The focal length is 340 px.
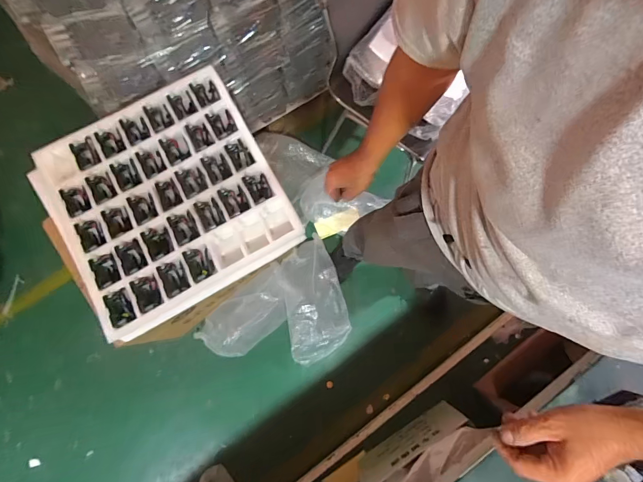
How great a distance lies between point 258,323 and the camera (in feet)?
4.017

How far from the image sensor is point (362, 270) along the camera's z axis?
54.00 inches

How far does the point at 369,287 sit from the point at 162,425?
3.116 ft

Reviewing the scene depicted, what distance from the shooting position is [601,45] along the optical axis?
0.510 feet

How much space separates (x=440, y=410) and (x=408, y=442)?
0.167 metres

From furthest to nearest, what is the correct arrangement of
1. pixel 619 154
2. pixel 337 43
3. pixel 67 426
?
1. pixel 67 426
2. pixel 337 43
3. pixel 619 154

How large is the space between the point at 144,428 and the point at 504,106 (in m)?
1.556

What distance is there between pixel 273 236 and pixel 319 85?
804 mm

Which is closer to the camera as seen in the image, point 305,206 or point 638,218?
point 638,218

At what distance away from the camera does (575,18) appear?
15.9cm

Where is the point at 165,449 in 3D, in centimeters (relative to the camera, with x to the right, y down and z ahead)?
(-58.1, 78.0, 127.7)

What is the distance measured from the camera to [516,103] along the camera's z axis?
0.208 meters

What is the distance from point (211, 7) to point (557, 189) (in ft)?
3.275

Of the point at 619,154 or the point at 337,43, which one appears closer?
the point at 619,154

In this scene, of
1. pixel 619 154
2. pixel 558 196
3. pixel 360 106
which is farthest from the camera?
pixel 360 106

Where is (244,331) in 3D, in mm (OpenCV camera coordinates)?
(-273, 320, 1212)

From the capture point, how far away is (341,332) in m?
1.274

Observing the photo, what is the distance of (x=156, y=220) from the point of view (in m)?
0.839

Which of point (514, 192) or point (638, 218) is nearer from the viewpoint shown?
point (638, 218)

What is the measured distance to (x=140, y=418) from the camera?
1.306 metres

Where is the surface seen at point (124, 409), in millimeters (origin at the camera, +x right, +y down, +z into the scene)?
(-756, 648, 1316)

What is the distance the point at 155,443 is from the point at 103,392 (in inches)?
11.22

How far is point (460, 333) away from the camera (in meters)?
1.318
